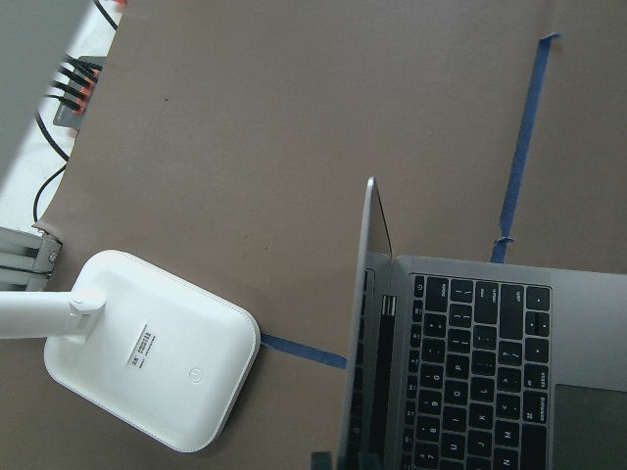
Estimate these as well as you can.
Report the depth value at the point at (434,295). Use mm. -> approx. 358mm
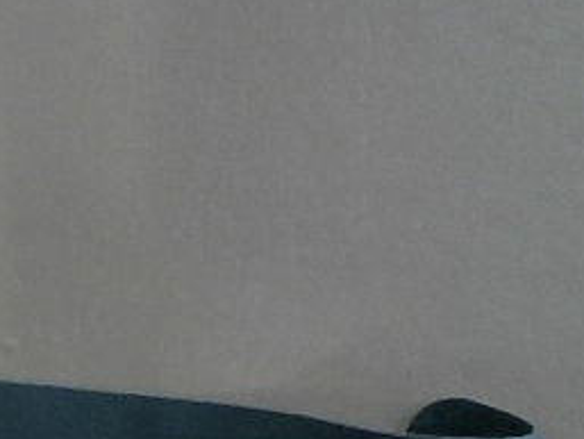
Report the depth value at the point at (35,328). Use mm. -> approx. 238mm
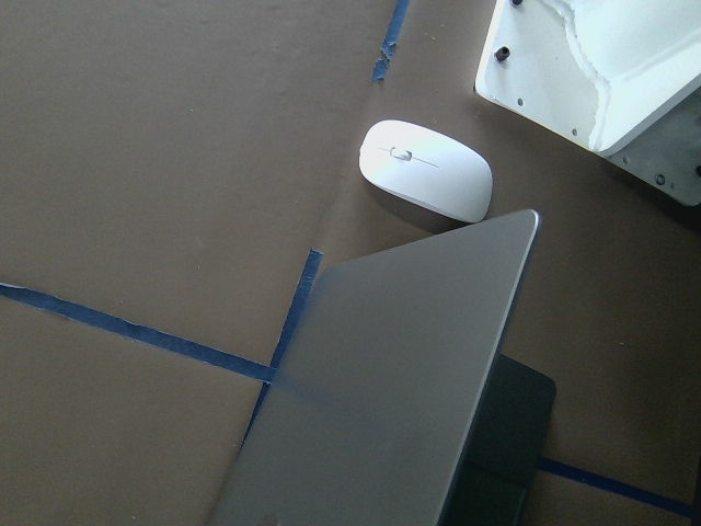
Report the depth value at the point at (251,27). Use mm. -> approx. 368mm
